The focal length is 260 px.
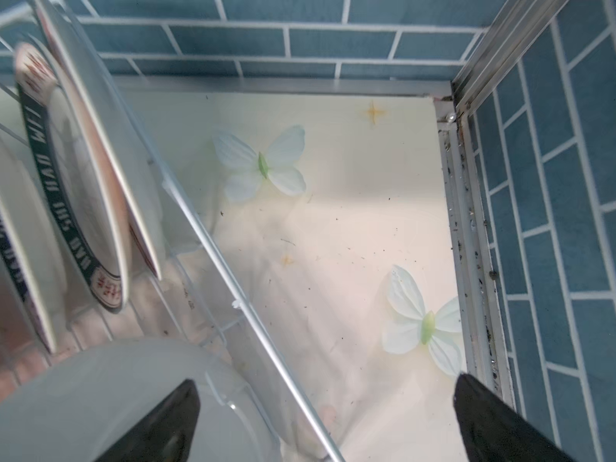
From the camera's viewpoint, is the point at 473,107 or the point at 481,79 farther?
the point at 473,107

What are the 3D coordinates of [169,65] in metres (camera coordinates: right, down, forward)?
(-0.168, -0.189, 0.339)

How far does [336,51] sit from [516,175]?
25.0 centimetres

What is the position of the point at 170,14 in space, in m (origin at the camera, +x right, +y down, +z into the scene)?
(-0.137, -0.203, 0.281)

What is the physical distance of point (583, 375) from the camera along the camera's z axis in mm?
207

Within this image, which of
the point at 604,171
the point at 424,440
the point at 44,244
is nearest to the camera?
the point at 44,244

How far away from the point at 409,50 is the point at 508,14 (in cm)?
9.7

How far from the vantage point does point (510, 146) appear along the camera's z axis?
0.968ft

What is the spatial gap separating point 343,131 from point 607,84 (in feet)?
0.742

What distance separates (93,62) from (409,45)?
1.013 feet

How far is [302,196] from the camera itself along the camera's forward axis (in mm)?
295

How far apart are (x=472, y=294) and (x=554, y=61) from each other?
0.231m

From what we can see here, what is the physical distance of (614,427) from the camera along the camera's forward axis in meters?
0.181

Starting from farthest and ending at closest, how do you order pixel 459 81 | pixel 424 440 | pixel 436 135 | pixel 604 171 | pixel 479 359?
pixel 459 81
pixel 436 135
pixel 479 359
pixel 424 440
pixel 604 171

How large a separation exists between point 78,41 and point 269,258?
195 millimetres

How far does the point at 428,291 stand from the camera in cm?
27.0

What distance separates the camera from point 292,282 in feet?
0.893

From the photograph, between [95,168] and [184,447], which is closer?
[184,447]

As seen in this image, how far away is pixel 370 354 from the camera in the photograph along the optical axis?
255mm

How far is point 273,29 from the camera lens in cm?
29.3

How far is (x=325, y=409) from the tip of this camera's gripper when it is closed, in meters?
0.186

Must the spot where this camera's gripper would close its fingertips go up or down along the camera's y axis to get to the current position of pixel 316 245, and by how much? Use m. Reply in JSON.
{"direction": "up", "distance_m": 0.038}

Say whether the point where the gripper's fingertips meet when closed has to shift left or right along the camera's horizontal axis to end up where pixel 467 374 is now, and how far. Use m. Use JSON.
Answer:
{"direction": "right", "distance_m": 0.050}

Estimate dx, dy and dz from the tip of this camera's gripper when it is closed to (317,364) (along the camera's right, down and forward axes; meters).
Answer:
(0.006, 0.070, 0.161)

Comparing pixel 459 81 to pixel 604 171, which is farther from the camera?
pixel 459 81

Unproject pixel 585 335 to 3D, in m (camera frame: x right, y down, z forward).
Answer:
(0.240, 0.084, 0.206)

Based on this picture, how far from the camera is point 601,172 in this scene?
19.7 centimetres
